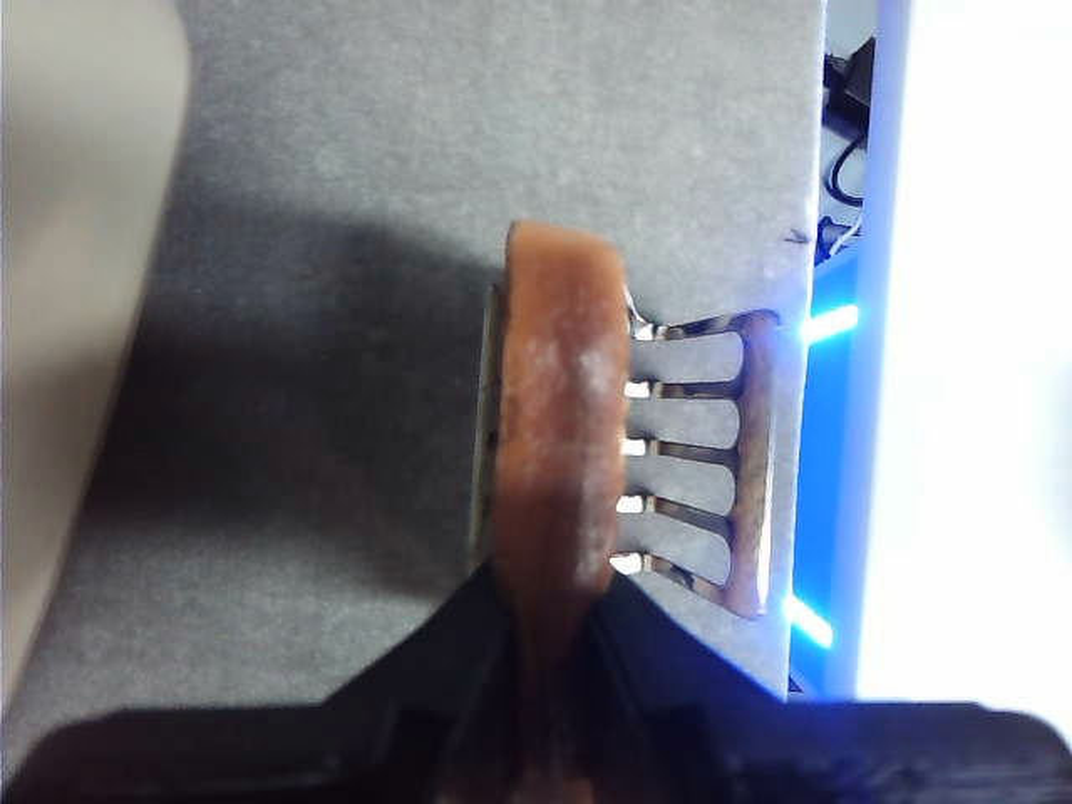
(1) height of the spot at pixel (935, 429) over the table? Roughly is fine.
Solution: Its height is 0.00 meters.
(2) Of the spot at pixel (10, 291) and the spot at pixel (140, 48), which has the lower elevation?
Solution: It's the spot at pixel (140, 48).
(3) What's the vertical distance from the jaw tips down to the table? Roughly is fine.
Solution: The tips are 0.13 meters up.
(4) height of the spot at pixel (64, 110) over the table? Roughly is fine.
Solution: It's 0.08 meters up.
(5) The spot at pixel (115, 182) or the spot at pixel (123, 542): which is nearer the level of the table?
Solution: It's the spot at pixel (123, 542).
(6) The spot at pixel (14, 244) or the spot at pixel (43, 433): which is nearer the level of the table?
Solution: The spot at pixel (43, 433) is lower.
